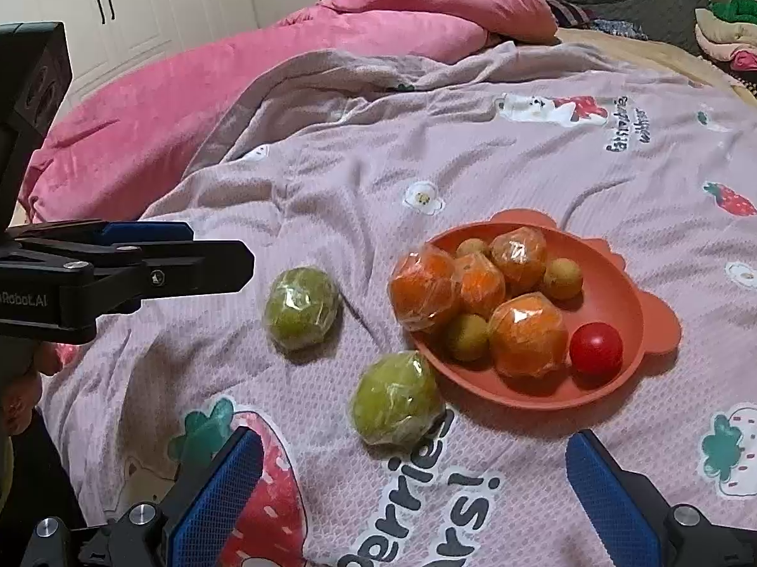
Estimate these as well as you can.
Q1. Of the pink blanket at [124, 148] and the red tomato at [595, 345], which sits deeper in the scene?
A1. pink blanket

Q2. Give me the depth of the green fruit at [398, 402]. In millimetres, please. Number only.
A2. 175

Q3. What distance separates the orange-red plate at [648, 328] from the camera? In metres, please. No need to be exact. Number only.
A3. 0.18

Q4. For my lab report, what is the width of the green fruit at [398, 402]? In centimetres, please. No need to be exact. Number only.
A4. 4

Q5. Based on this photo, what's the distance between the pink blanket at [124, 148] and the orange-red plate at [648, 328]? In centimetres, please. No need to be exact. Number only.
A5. 55

